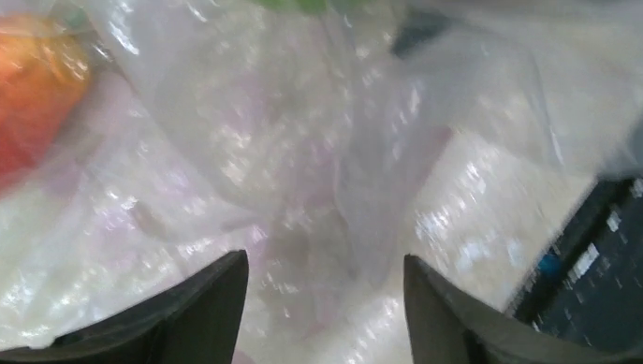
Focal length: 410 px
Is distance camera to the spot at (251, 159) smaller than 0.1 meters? no
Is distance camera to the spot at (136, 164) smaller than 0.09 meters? no
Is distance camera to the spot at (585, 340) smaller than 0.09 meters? no
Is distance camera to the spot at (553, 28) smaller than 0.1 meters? no
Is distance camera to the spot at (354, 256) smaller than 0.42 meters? yes
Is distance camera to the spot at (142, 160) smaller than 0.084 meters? no
